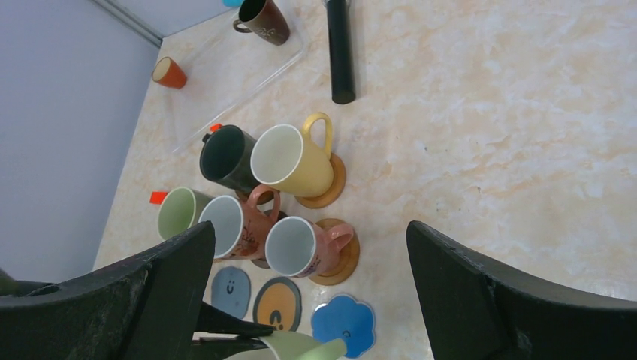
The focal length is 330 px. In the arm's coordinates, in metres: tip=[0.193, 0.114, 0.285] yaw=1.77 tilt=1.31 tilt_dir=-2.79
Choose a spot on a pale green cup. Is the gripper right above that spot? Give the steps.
Pale green cup: at (184, 202)
Going straight down, the gripper lands at: (433, 283)
Offset right in the picture ≈ -0.358 m
Offset up in the picture ≈ 0.135 m
Picture right, in the arm's axes = (cos(yaw), sin(yaw)) = (cos(1.77), sin(1.77)) = (-0.198, 0.980)
Picture up, in the arm's axes = (-sin(yaw), cos(yaw)) = (-0.980, -0.198)
Move = offset right · picture right + offset up · picture up = -0.358 · (-0.198, 0.980) + 0.135 · (-0.980, -0.198) = (-0.061, -0.378) m
Goal = tip + move = (0.193, 0.114) + (-0.061, -0.378) = (0.132, -0.264) m
Length of the move = √((-0.061)² + (-0.378)²) = 0.383 m
Lined up (within 0.02 m)? 0.383 ≥ 0.02, so no
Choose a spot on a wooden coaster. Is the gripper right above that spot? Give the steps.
Wooden coaster: at (312, 202)
Going straight down, the gripper lands at: (433, 283)
Offset right in the picture ≈ -0.154 m
Offset up in the picture ≈ 0.120 m
Picture right, in the arm's axes = (cos(yaw), sin(yaw)) = (cos(1.77), sin(1.77)) = (-0.198, 0.980)
Picture up, in the arm's axes = (-sin(yaw), cos(yaw)) = (-0.980, -0.198)
Move = offset right · picture right + offset up · picture up = -0.154 · (-0.198, 0.980) + 0.120 · (-0.980, -0.198) = (-0.087, -0.175) m
Goal = tip + move = (0.193, 0.114) + (-0.087, -0.175) = (0.106, -0.061) m
Length of the move = √((-0.087)² + (-0.175)²) = 0.195 m
Lined up (within 0.02 m)? 0.195 ≥ 0.02, so no
